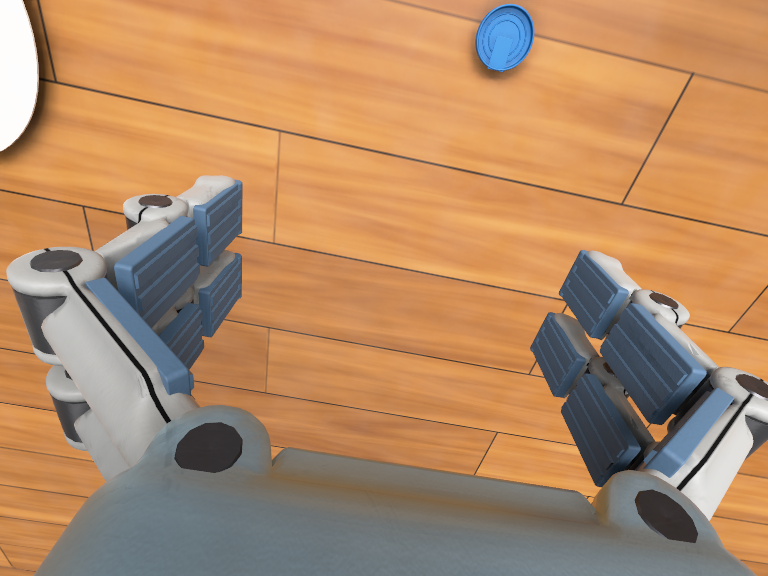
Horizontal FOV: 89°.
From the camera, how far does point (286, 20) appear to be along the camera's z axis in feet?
1.069

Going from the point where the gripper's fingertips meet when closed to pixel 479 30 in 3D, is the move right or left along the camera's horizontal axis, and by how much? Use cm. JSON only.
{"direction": "right", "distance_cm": 7.0}

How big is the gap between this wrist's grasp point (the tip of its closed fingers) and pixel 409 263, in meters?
0.294

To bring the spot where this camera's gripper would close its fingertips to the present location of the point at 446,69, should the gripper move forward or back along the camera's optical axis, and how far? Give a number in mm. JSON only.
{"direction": "forward", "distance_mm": 191}

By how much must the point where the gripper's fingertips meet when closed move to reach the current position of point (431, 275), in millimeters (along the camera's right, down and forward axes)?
(47, -9, 300)

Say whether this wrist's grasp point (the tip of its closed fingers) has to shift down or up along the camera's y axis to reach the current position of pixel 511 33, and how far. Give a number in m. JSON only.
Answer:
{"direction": "up", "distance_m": 0.200}

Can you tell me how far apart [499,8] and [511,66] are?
0.043 metres

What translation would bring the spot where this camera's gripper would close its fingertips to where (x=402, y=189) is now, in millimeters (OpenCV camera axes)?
(12, -94, 248)

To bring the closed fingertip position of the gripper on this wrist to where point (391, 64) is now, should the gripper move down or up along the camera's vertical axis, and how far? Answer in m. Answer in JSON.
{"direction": "up", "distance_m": 0.188}

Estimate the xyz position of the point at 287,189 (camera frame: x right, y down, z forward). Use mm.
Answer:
(-99, -101, 402)

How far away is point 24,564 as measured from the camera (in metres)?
0.885

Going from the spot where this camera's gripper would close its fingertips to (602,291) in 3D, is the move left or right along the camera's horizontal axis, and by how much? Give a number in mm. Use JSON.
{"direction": "right", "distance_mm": 62}

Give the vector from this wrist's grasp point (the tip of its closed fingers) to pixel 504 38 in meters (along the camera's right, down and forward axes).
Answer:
(0.091, -0.196, 0.168)

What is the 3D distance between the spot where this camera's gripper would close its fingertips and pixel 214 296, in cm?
6.6

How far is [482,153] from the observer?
375 millimetres

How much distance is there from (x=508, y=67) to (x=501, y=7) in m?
0.043

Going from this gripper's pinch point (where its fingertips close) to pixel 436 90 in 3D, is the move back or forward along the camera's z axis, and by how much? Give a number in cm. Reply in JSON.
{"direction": "forward", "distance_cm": 20.0}

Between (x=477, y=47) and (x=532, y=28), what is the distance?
0.044m

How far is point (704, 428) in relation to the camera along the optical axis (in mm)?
73

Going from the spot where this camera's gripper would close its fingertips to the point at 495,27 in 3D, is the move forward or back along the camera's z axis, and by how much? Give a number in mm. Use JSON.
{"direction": "forward", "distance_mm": 167}
